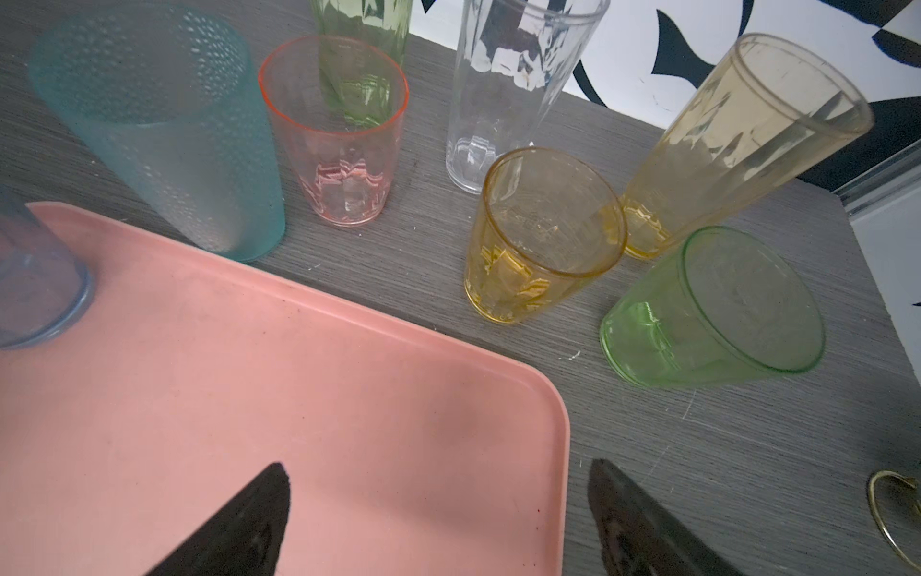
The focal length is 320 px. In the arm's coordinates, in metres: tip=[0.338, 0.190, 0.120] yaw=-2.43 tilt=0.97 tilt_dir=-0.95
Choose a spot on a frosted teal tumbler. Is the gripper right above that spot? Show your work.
Frosted teal tumbler: pixel (142, 73)
Going straight down, the gripper lands at: (414, 476)
Error right in the image ≈ -0.150 m
Error up in the image ≈ 0.171 m
Image right, in the arm's axes = (cos(yaw), sin(yaw)) = (cos(-2.43), sin(-2.43)) = (-0.757, -0.653)
Image up, in the arm's axes = (-sin(yaw), cos(yaw)) = (0.653, -0.757)
Move = error right × image right + error up × image up = -0.150 × (-0.757, -0.653) + 0.171 × (0.653, -0.757) = (0.225, -0.031) m
Target = tip + move = (0.338, 0.190) + (0.225, -0.031) = (0.563, 0.159) m
Length of the move = √(0.225² + (-0.031)²) = 0.227 m
Lined up (within 0.02 m)? 0.227 ≥ 0.02, so no
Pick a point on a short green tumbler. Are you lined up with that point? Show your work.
Short green tumbler: pixel (663, 337)
Going straight down, the gripper lands at: (414, 476)
Error right in the image ≈ 0.143 m
Error up in the image ≈ 0.067 m
Image right, in the arm's axes = (cos(yaw), sin(yaw)) = (cos(-2.43), sin(-2.43)) = (-0.757, -0.653)
Image up, in the arm's axes = (-sin(yaw), cos(yaw)) = (0.653, -0.757)
Move = error right × image right + error up × image up = 0.143 × (-0.757, -0.653) + 0.067 × (0.653, -0.757) = (-0.064, -0.144) m
Target = tip + move = (0.338, 0.190) + (-0.064, -0.144) = (0.274, 0.046) m
Length of the move = √((-0.064)² + (-0.144)²) = 0.158 m
Lined up (within 0.02 m)? 0.158 ≥ 0.02, so no
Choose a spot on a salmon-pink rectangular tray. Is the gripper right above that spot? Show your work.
Salmon-pink rectangular tray: pixel (216, 370)
Going straight down, the gripper lands at: (414, 476)
Error right in the image ≈ -0.120 m
Error up in the image ≈ 0.054 m
Image right, in the arm's axes = (cos(yaw), sin(yaw)) = (cos(-2.43), sin(-2.43)) = (-0.757, -0.653)
Image up, in the arm's axes = (-sin(yaw), cos(yaw)) = (0.653, -0.757)
Move = error right × image right + error up × image up = -0.120 × (-0.757, -0.653) + 0.054 × (0.653, -0.757) = (0.126, 0.037) m
Target = tip + move = (0.338, 0.190) + (0.126, 0.037) = (0.464, 0.227) m
Length of the move = √(0.126² + 0.037²) = 0.131 m
Lined up (within 0.02 m)? 0.131 ≥ 0.02, so no
